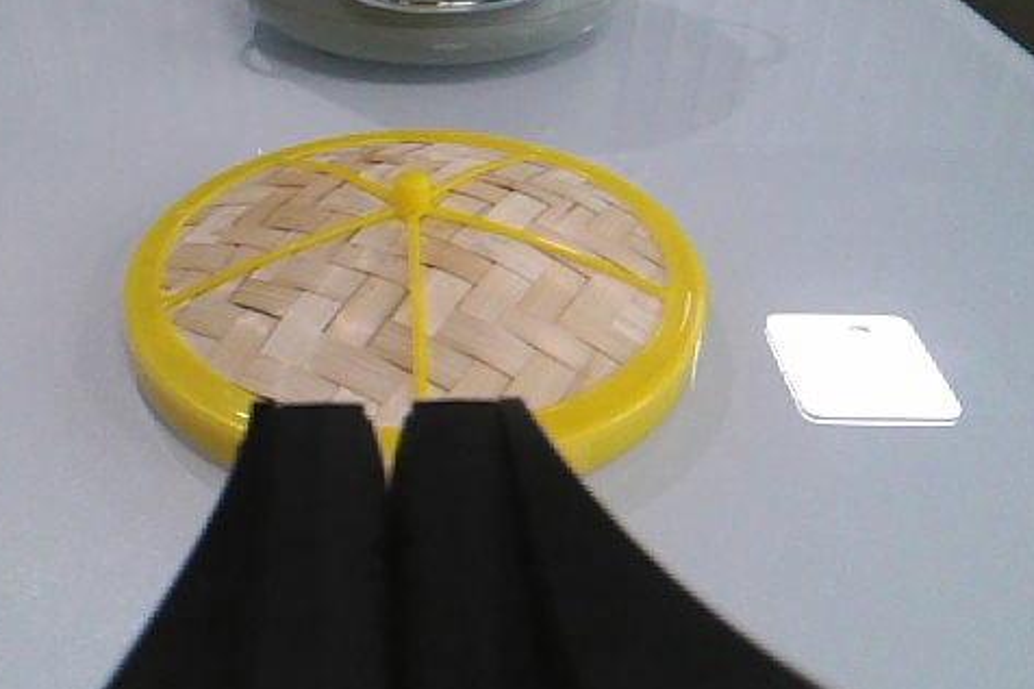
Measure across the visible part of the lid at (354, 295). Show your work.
Actual size ≈ 21.3 cm
Endpoints: (126, 290), (702, 304)
Size in pixels = √((702 − 126)² + (304 − 290)²) = 576 px
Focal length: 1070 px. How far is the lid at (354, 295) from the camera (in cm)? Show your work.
Distance = focal length × actual size / size in pixels = 1070 × 21.3 / 576 = 39.6 cm
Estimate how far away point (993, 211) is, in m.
0.484
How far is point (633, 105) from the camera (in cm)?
58.1
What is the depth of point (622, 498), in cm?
33.5
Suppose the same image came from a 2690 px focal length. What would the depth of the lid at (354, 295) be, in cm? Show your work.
Distance = focal length × actual size / size in pixels = 2690 × 21.3 / 576 = 99.5 cm
